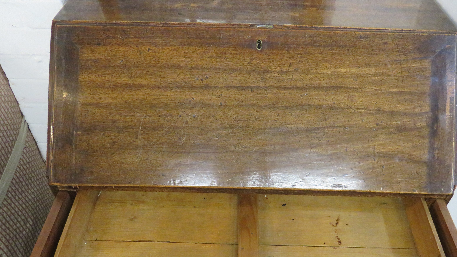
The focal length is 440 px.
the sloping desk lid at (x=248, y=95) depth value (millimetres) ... 1003
